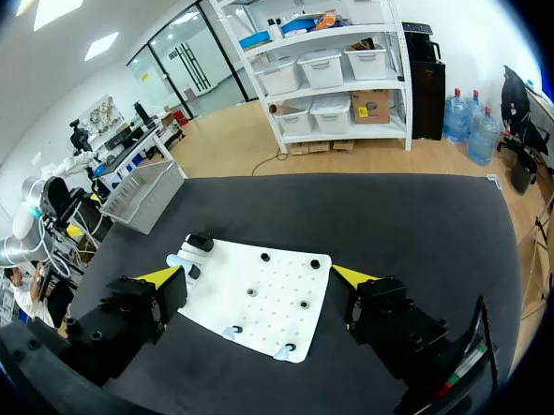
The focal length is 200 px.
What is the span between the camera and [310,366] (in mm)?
185

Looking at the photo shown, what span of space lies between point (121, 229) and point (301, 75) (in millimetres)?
1536

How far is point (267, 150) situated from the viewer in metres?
1.979

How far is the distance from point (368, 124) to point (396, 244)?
1.539 m

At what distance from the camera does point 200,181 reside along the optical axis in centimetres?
54.5

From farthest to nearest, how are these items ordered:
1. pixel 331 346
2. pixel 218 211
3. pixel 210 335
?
1. pixel 218 211
2. pixel 210 335
3. pixel 331 346

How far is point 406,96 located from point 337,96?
0.604 m

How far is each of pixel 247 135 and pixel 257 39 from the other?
138.4 cm

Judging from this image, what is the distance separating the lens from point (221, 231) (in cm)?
38.7

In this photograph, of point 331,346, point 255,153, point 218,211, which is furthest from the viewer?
point 255,153

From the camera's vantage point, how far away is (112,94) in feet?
9.159

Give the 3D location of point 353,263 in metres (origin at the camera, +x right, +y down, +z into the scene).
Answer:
(0.109, 0.080, 0.259)

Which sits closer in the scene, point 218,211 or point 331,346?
point 331,346

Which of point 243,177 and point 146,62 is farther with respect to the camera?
point 146,62

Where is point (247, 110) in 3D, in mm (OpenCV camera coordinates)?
(-471, -1641, 3031)

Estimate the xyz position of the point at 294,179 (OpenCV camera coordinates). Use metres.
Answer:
(0.038, -0.059, 0.415)

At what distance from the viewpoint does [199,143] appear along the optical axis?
2.797m

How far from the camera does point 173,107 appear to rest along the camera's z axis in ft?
12.652

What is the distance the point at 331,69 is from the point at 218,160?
5.253 ft

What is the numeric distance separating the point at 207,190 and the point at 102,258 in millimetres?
487

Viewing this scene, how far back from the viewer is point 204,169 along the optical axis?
7.213 ft

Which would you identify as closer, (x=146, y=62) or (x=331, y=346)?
(x=331, y=346)

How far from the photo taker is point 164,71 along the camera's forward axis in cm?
304.6
